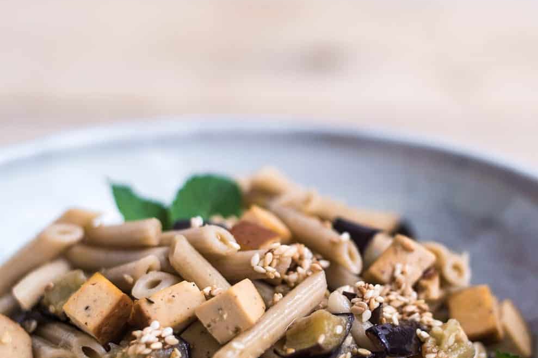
the spot at [356, 321] observed depth	51.0 cm
further back: the eggplant piece at pixel [316, 335] or the green herb leaf at pixel [206, 197]	The green herb leaf
the spot at [243, 301] vs the spot at [270, 144] nearer	The spot at [243, 301]
direct distance the green herb leaf at pixel [206, 197]–the penne pasta at pixel [264, 332]	11.8 cm
camera depth of the spot at [505, 257]	60.9 cm
the penne pasta at pixel [264, 332] z distance from camera	48.9 cm
real distance the eggplant piece at pixel [316, 335] to the spot at [356, 321]	2.2 cm
